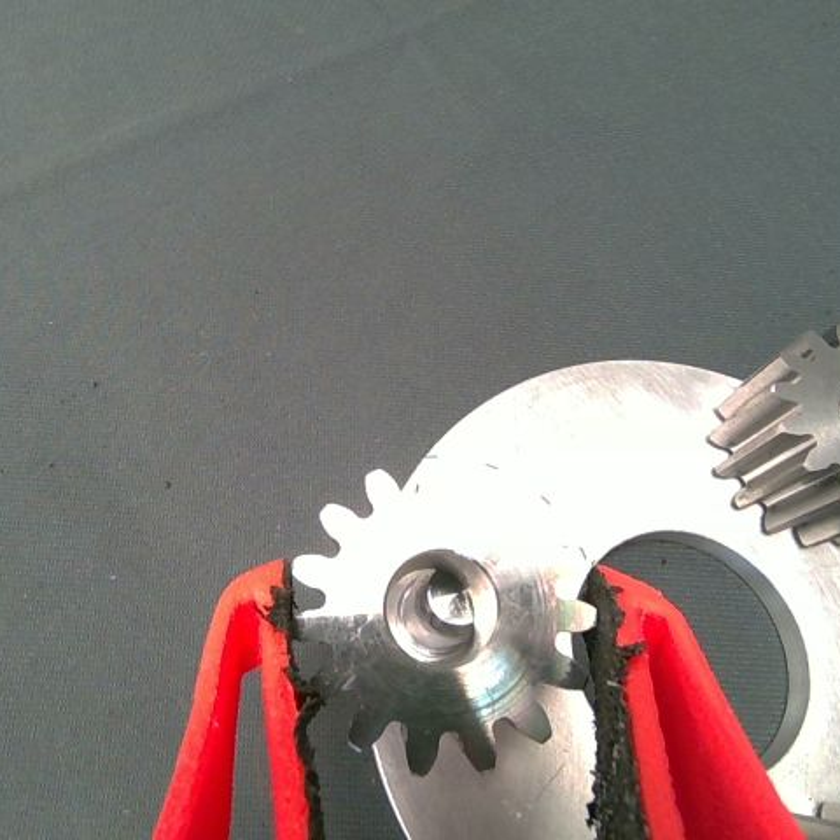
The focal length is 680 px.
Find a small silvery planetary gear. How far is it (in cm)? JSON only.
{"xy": [818, 433], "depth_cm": 12.7}
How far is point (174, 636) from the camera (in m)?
0.142
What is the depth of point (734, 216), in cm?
19.2
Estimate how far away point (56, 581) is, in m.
0.144
